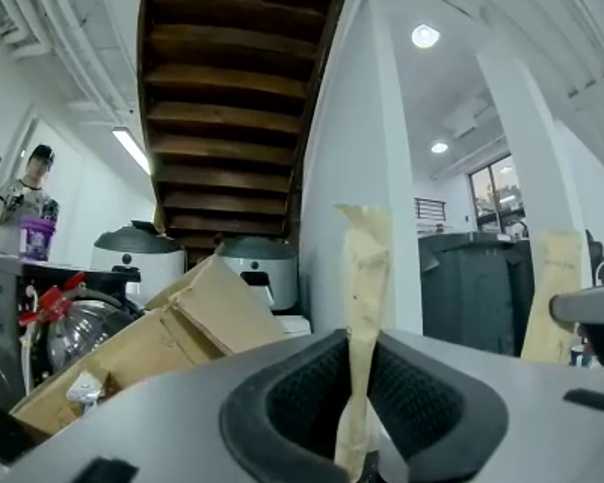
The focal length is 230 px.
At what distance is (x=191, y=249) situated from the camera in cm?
236.6

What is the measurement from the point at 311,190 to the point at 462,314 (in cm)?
156.9

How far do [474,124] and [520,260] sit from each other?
520.2cm

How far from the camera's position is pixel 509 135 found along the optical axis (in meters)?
0.84

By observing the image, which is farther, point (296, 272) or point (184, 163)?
point (184, 163)

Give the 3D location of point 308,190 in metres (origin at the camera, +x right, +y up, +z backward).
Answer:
(0.055, 0.477, -2.127)

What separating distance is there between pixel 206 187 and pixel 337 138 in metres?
1.34

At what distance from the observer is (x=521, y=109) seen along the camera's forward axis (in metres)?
0.74

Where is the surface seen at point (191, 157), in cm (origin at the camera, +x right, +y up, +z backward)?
(-93.0, 66.1, -177.7)

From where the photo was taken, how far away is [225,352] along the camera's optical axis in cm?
26.8

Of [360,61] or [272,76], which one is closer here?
[360,61]

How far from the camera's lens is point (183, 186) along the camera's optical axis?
200.8 cm

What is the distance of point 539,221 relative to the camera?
2.345 ft

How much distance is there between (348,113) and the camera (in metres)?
1.09

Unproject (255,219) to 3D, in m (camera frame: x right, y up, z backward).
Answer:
(-0.475, 0.221, -2.370)

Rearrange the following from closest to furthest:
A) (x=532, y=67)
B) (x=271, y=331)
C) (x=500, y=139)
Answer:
(x=271, y=331)
(x=532, y=67)
(x=500, y=139)

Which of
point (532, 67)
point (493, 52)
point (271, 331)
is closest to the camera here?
point (271, 331)

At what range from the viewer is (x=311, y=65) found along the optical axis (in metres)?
1.30

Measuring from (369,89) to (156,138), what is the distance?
167.3cm

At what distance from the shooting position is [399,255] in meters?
0.62

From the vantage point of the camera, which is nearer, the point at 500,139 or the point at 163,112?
the point at 163,112

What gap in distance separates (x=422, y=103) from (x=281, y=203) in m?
4.12

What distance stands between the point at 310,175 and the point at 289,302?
1264 millimetres
